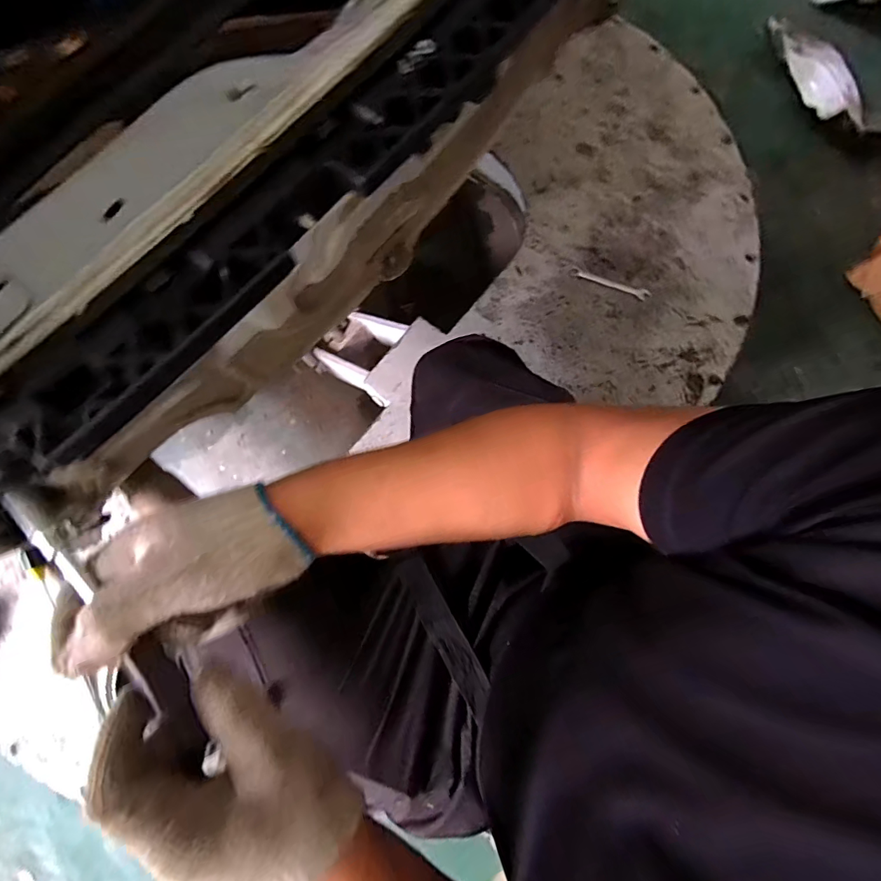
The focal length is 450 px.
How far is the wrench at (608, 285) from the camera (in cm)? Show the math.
Edges: (574, 270), (648, 297)
Physical span across the view ~ 16.3 cm
Apparent span = sqrt((648 - 574)**2 + (297 - 270)**2) = 79 px
Depth = focal length * physical span / apparent span = 450 * 16.3 / 79 = 92.8 cm
